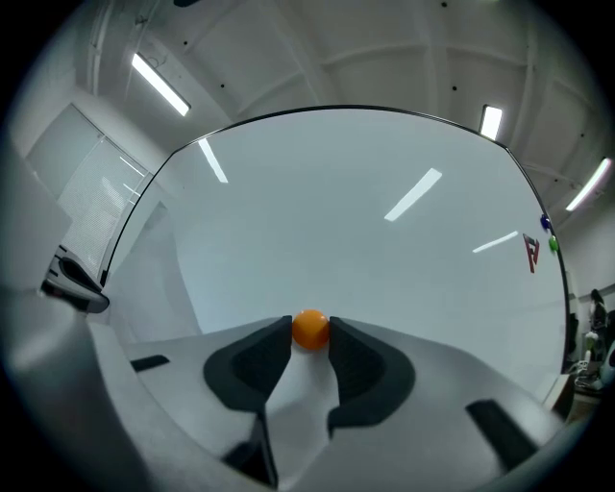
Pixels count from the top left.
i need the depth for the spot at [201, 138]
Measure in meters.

0.402 m

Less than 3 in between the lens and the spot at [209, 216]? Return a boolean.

False

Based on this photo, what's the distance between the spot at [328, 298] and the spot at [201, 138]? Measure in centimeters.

68.3 cm

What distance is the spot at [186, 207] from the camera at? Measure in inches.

8.4 in

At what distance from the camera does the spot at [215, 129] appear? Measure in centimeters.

211.5 cm

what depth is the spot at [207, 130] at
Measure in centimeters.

210.1 cm

